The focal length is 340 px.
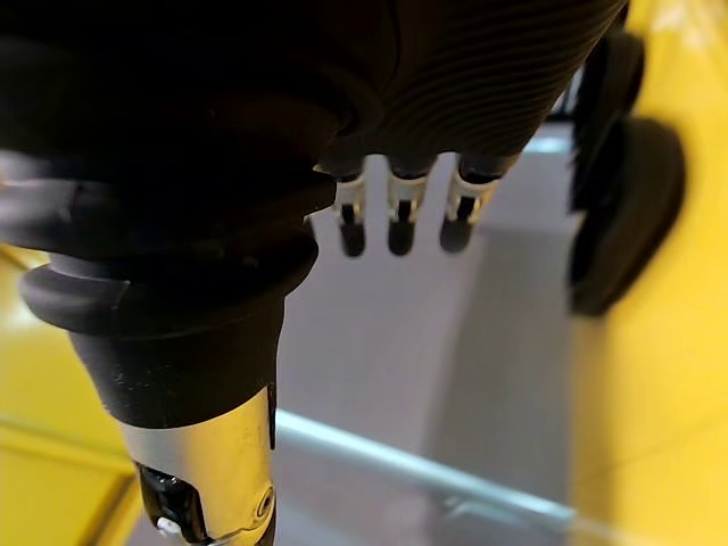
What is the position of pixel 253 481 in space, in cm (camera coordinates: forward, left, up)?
(8.0, 2.4, -4.5)

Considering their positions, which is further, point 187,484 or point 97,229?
point 187,484

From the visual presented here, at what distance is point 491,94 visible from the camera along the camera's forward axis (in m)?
0.071

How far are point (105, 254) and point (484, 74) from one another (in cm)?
7.2

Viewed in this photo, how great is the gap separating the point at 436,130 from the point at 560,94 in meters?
0.028

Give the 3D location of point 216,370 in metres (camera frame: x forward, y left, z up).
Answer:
(0.065, 0.027, -0.016)

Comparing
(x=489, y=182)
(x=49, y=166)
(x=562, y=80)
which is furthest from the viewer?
(x=489, y=182)

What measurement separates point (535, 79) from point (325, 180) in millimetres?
46

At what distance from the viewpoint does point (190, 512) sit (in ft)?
0.247

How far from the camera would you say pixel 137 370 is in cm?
6.1

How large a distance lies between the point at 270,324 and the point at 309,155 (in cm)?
3.4

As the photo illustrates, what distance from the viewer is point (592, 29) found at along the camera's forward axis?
0.062 meters

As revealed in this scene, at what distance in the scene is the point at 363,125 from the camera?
7.0 centimetres

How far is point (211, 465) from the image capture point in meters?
0.073

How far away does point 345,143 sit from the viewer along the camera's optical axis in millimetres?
88

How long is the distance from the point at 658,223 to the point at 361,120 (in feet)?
0.986

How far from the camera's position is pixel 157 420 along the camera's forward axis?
6.6 centimetres

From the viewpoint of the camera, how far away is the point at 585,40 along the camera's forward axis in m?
0.063

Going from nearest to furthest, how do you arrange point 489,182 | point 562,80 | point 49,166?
1. point 49,166
2. point 562,80
3. point 489,182

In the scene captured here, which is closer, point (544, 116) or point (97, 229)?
point (97, 229)

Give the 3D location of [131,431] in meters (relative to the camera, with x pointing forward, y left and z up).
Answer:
(0.067, 0.044, -0.028)

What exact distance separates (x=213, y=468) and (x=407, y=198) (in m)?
0.126
